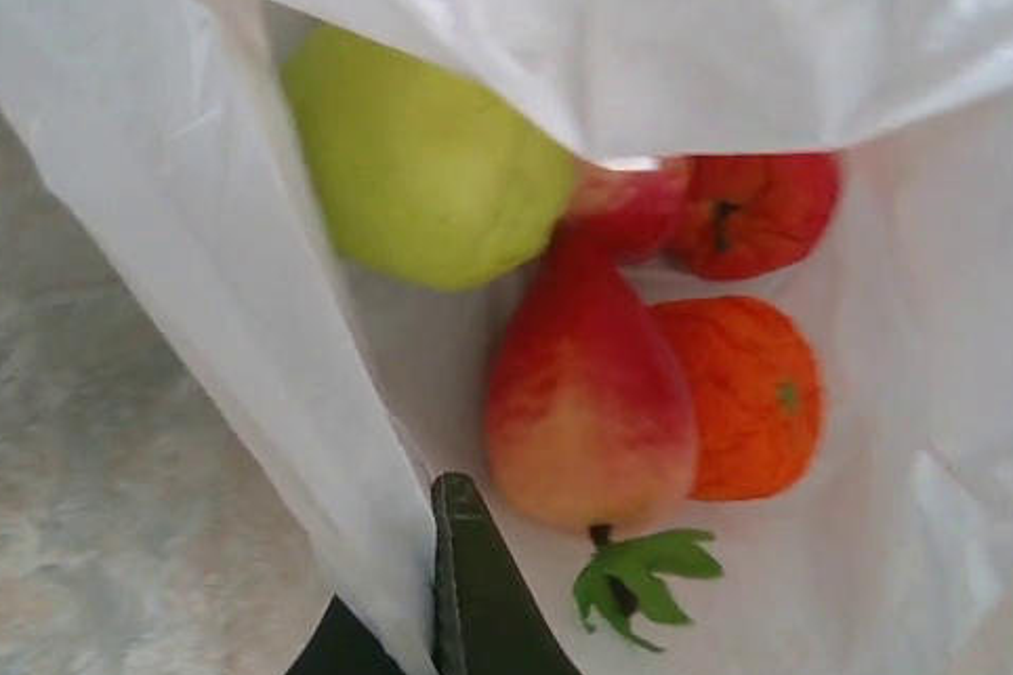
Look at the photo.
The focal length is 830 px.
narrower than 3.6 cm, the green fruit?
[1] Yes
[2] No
[2] No
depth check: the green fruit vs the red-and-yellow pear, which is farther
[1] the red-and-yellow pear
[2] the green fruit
[1] the red-and-yellow pear
